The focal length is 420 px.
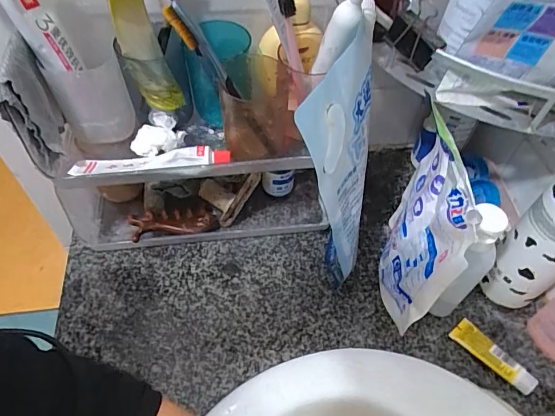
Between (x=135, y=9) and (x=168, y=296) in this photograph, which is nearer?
(x=135, y=9)

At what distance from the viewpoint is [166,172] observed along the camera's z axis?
1.461ft

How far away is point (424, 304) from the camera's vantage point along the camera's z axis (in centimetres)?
43.6

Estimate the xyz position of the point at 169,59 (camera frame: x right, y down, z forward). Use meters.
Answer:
(-0.121, -0.167, 0.473)

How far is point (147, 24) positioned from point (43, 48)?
4.09 inches

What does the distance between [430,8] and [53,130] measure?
386 mm

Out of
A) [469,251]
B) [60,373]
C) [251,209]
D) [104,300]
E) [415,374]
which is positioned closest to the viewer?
[60,373]

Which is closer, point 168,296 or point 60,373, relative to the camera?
point 60,373

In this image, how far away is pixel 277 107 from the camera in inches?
16.12

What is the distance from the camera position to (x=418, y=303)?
1.451ft

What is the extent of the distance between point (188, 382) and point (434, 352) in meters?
0.28

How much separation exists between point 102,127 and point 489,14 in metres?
0.39

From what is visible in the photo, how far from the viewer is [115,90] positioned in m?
0.44

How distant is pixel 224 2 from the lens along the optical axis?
490mm

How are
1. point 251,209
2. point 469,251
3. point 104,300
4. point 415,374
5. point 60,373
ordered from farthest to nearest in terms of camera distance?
point 251,209 → point 104,300 → point 415,374 → point 469,251 → point 60,373

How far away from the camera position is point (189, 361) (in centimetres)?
47.1

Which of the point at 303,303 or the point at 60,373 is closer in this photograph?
the point at 60,373

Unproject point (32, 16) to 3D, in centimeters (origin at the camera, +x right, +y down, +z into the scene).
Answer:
(-22.5, -17.5, 38.6)

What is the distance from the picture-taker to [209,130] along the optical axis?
0.51m

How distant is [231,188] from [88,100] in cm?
19.9

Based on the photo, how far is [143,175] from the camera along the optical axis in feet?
1.46

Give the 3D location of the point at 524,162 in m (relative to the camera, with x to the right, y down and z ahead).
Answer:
(0.314, -0.058, 0.536)

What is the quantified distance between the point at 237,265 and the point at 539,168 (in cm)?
39.2
